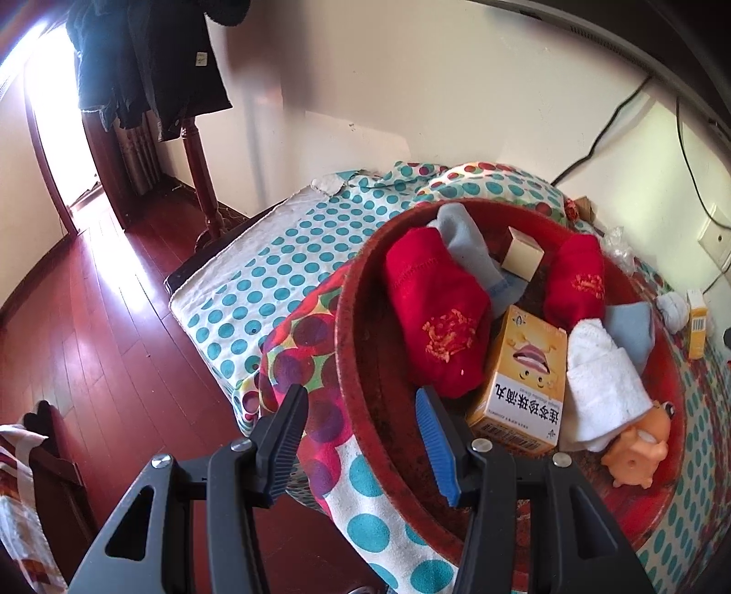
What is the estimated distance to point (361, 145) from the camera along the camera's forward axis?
1.858ft

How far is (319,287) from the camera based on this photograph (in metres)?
0.22

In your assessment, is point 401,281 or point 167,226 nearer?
point 401,281

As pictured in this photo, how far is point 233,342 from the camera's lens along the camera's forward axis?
34.7cm

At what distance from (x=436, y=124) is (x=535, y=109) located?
0.642 feet

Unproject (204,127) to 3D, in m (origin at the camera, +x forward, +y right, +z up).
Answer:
(0.901, -0.698, 0.836)

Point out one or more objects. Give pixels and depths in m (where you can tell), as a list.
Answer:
- white sock [602, 387]
- desk [292, 256]: 0.457 m
- polka-dot cloth [255, 284]: 0.414 m
- large red basin [365, 347]: 0.180 m

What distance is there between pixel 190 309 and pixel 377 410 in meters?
0.36

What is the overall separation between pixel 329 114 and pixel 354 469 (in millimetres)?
709

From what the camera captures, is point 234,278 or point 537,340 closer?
point 537,340

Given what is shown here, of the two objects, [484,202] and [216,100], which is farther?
[216,100]

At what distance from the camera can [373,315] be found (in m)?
0.19

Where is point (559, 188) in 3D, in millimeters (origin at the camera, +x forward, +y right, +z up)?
(356, 339, 217)

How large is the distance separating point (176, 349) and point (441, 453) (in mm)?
1006

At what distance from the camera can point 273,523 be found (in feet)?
1.80

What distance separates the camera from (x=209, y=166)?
1083 millimetres

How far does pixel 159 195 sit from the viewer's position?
5.081ft

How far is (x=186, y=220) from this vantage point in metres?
1.31
